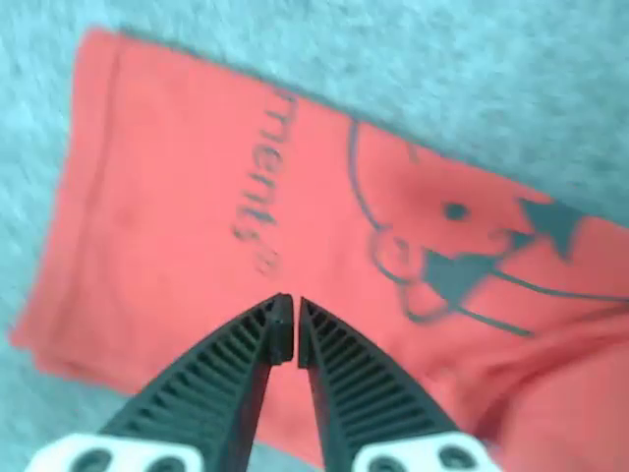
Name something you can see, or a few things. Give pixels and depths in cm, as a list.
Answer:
- red shirt [178,178]: 20.0 cm

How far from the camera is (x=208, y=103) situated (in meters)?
0.196

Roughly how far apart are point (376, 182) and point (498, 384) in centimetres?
10.0

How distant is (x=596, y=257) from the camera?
17.6cm

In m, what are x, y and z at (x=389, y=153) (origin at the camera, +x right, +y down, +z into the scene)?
(0.028, -0.035, 0.189)

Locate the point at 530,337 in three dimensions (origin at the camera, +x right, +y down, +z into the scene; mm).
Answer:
(85, 42, 185)

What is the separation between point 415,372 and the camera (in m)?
0.192

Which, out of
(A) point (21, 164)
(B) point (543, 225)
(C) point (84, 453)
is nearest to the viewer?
(C) point (84, 453)

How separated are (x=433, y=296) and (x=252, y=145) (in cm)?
10.4

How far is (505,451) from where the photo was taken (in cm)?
18.7

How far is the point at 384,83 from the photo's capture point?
0.188m

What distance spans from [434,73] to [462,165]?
4.0cm

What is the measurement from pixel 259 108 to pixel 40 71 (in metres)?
0.103

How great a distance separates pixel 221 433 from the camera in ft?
0.266

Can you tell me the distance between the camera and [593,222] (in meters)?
0.176

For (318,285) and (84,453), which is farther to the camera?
(318,285)

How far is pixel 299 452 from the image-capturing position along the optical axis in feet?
0.669
